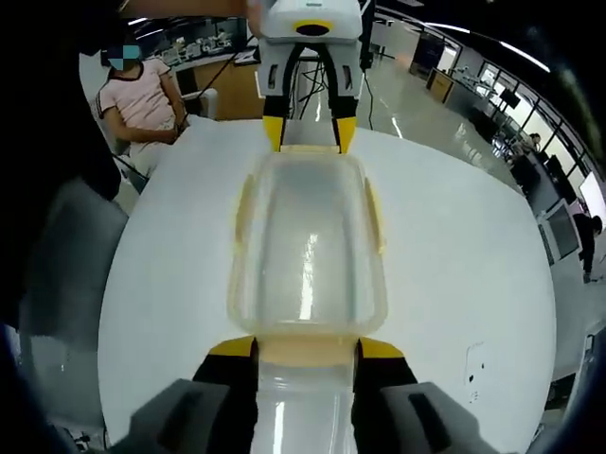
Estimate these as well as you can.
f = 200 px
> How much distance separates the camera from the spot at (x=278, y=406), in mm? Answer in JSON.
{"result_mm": 161}
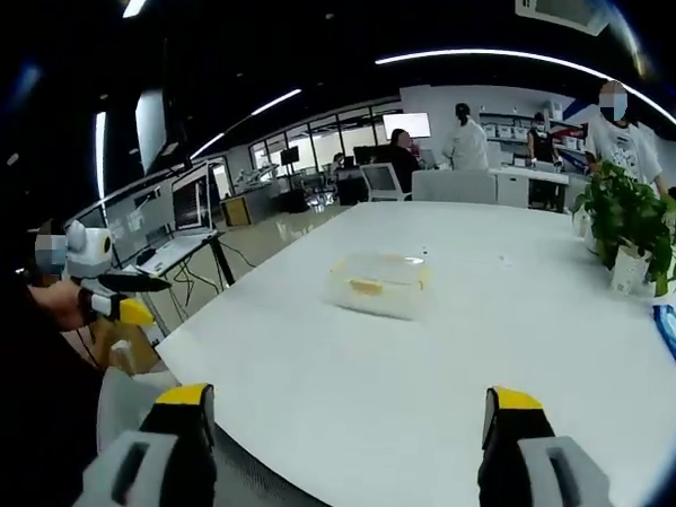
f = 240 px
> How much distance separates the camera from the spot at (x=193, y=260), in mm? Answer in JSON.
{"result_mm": 3673}
